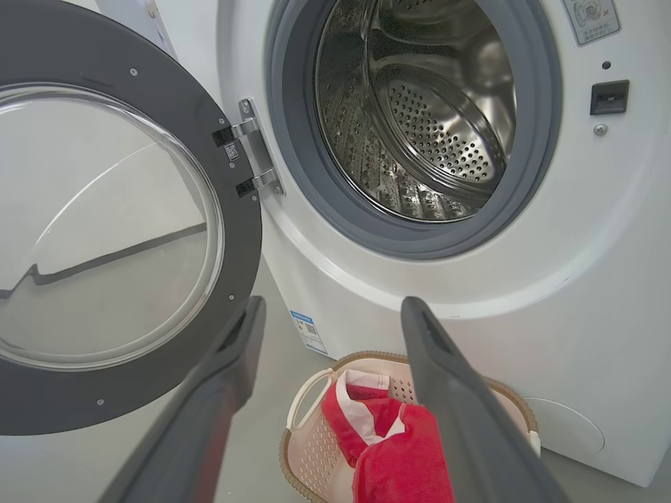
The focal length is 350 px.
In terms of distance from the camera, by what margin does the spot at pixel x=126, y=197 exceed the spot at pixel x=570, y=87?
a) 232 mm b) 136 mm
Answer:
b) 136 mm
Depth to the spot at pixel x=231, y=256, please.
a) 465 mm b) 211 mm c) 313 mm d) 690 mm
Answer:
a) 465 mm
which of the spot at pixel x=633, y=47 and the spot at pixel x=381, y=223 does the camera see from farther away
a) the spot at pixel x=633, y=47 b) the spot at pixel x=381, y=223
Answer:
b) the spot at pixel x=381, y=223
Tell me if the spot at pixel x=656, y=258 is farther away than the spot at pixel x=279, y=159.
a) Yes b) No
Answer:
b) No
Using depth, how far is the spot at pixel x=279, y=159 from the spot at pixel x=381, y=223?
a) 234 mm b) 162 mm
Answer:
b) 162 mm
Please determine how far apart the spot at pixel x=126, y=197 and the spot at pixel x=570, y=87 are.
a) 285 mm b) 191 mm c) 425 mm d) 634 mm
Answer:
c) 425 mm
